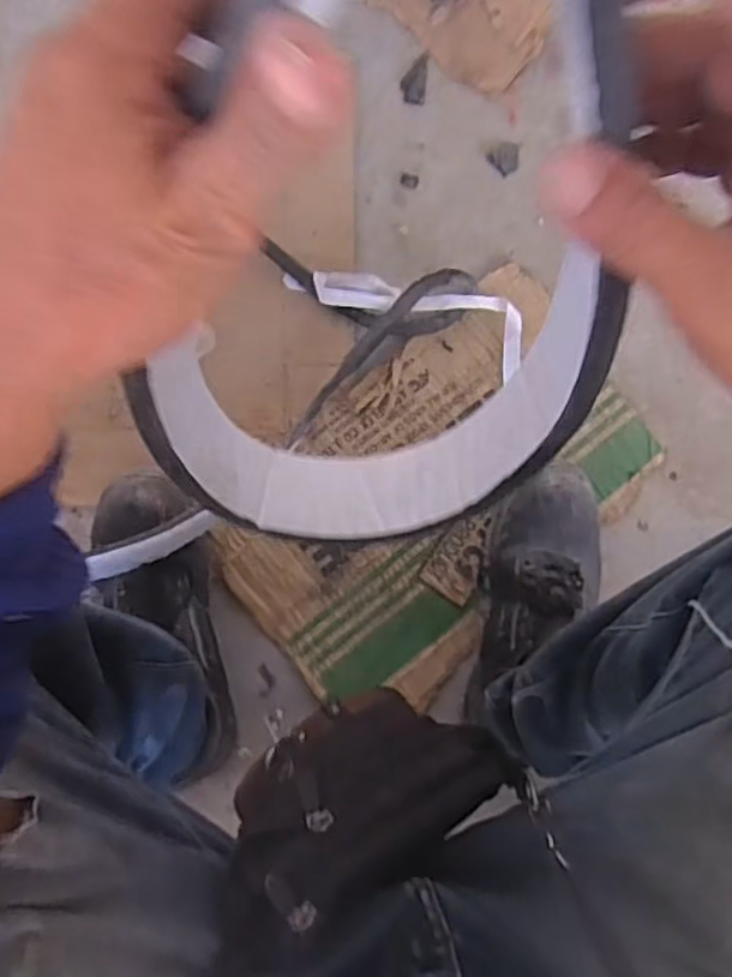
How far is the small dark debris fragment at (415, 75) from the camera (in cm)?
81.2
